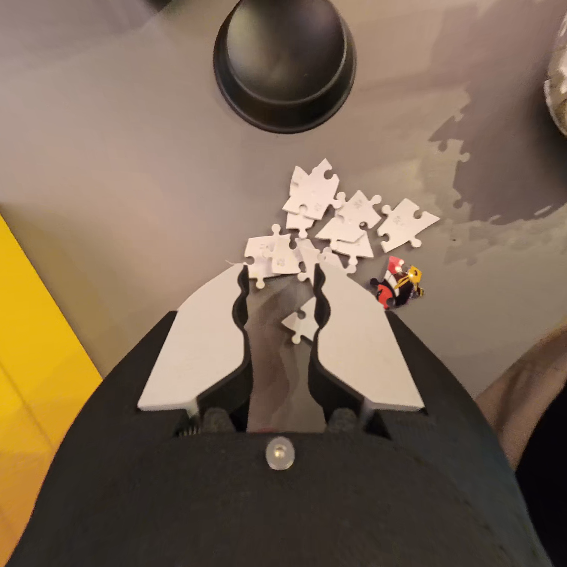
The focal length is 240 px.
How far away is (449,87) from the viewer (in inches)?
6.30

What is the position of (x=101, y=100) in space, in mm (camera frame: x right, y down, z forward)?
(-117, -117, 155)

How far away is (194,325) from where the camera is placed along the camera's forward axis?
0.085 metres

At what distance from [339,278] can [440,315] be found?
95 mm

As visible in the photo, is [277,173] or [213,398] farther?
[277,173]

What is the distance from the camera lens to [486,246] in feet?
0.527

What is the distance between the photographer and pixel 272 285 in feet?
0.518

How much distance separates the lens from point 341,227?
0.154 meters

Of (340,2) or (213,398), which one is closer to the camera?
(213,398)

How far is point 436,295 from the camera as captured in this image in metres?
0.160

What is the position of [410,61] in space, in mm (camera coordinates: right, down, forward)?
(83, -145, 160)

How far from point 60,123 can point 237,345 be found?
0.633 ft

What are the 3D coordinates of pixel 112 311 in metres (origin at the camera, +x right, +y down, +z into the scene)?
(-0.111, 0.018, 0.155)

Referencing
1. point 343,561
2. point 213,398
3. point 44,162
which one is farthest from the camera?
point 44,162

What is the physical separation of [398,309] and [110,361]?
19.1 cm

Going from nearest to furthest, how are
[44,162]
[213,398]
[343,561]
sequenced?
[343,561]
[213,398]
[44,162]

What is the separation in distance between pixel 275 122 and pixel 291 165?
0.027m

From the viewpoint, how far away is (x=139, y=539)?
1.51 inches

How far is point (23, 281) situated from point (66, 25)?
6.46 inches

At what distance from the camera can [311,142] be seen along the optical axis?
159 millimetres

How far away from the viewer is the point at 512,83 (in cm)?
16.1

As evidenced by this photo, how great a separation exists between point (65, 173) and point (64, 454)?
0.175m

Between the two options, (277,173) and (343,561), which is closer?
(343,561)
